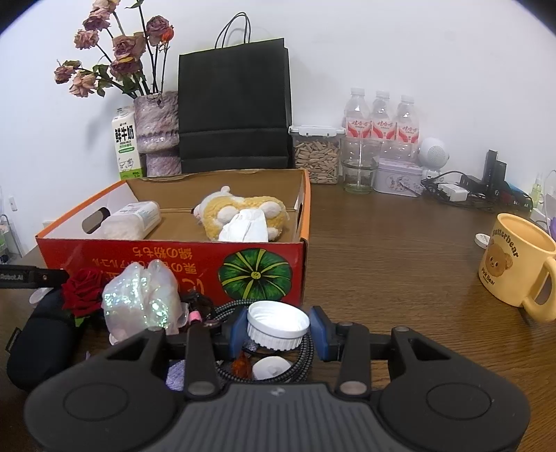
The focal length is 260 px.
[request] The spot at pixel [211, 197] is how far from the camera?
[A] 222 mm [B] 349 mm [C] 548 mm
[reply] B
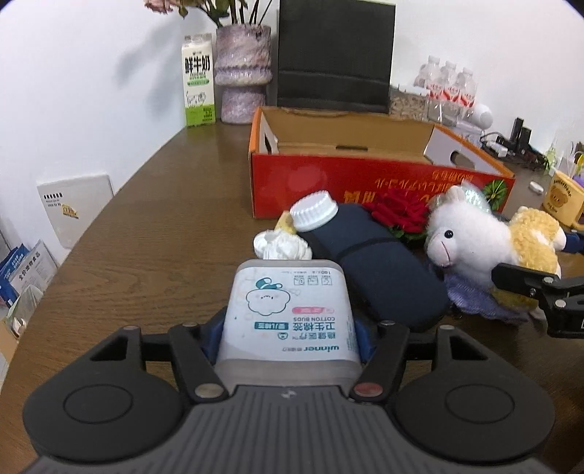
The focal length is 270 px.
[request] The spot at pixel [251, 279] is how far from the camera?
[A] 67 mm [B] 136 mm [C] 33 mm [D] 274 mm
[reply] B
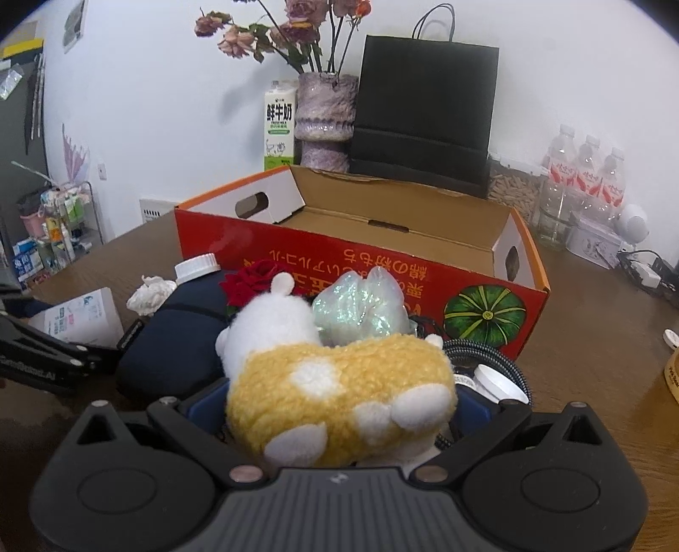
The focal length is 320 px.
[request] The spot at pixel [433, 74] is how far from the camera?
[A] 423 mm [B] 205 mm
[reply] A
